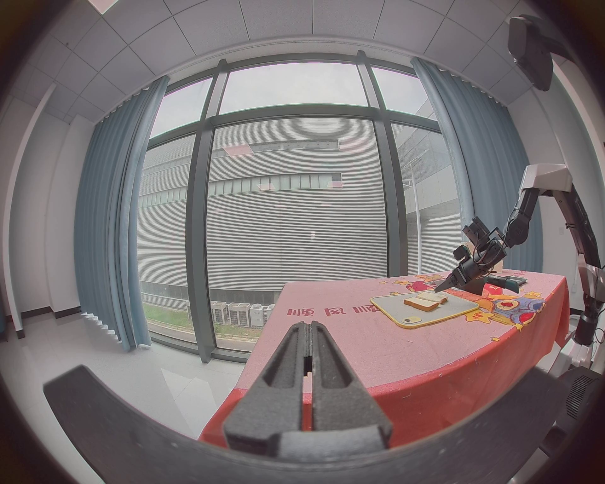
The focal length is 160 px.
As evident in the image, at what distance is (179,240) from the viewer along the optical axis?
3.826ft

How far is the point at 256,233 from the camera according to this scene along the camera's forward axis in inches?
46.82

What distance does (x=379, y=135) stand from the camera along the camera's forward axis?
1.12 meters

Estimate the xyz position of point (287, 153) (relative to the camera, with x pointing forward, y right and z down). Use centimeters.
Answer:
(118.4, -11.8, -68.3)

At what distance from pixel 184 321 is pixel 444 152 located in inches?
108.49

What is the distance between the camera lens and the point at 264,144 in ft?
3.90

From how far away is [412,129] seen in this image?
109.4 centimetres

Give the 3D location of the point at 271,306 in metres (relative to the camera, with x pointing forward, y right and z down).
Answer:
(1.173, -0.237, 0.486)

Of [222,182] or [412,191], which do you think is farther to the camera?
[222,182]

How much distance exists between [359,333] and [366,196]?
1.09 m

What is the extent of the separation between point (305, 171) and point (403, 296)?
3.461ft

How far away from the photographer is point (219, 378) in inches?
33.99

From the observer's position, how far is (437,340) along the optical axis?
0.21m

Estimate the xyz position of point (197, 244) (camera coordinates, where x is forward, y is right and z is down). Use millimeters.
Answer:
(1103, -788, 25)

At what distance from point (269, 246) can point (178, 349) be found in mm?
1279

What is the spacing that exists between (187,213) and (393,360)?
1.34 meters

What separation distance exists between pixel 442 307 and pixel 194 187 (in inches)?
58.07

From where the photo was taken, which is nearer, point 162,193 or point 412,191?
point 412,191

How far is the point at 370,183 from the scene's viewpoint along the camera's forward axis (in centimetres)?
116.8

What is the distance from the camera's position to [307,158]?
1.18m
